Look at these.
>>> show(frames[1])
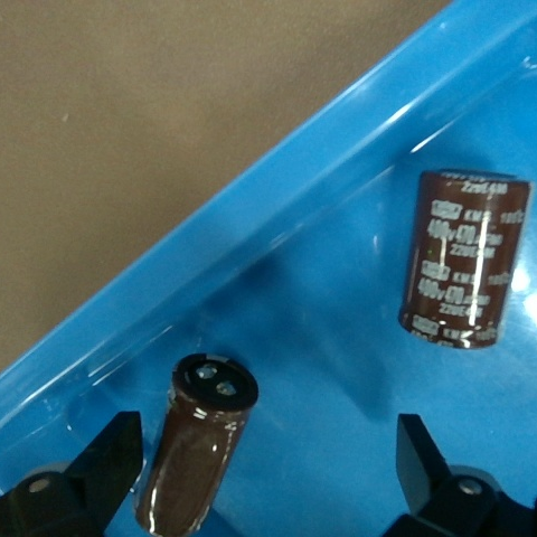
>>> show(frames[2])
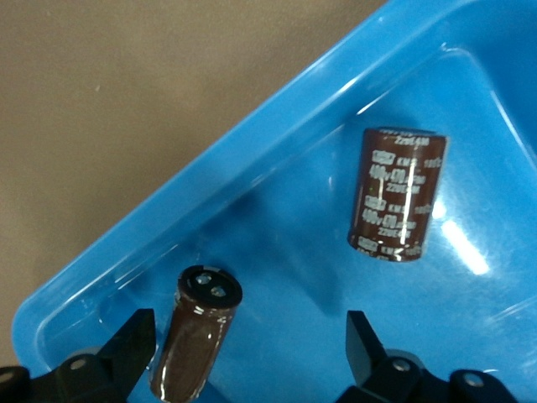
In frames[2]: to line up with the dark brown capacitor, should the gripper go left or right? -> right
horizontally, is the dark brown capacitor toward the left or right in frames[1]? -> right
